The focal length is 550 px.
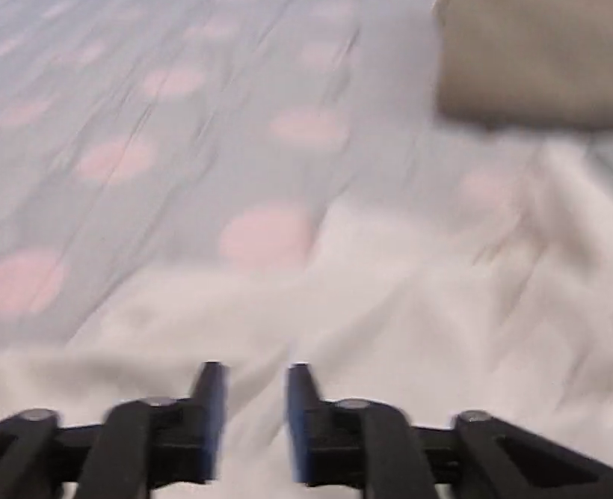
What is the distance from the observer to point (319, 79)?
1.850 feet

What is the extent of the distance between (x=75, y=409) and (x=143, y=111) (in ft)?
1.172

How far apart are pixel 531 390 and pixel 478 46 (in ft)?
1.157

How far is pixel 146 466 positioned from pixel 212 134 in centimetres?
44.7

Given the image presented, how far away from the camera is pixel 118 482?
0.218 ft

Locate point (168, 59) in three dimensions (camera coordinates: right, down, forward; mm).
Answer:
(-162, -227, 624)

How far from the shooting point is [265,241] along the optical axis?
38.1 cm

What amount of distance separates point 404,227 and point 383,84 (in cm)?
24.2

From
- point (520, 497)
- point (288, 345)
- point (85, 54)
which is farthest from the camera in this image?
point (85, 54)

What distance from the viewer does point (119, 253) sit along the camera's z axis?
14.92 inches

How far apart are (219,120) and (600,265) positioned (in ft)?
1.193

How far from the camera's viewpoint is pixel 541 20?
1.631ft

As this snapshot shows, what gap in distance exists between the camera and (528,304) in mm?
286

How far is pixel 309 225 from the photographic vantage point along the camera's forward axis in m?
0.394

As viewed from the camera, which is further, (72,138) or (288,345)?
(72,138)

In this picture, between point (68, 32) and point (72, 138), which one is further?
point (68, 32)

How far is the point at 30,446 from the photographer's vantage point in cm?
7.3

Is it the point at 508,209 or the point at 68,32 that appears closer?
the point at 508,209

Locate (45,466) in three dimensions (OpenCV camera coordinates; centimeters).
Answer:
(-3.9, 3.3, 7.3)

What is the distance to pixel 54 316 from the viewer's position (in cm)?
33.8

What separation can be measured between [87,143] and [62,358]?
28.2cm

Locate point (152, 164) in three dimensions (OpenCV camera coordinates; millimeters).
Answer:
(-131, -73, 464)

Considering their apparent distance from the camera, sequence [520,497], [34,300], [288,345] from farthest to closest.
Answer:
1. [34,300]
2. [288,345]
3. [520,497]
